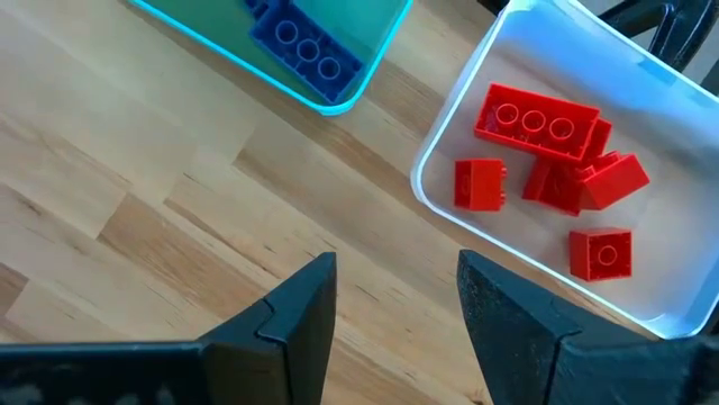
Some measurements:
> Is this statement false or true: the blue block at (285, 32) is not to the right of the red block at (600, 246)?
True.
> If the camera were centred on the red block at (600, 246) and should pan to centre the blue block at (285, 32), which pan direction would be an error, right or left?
Right.
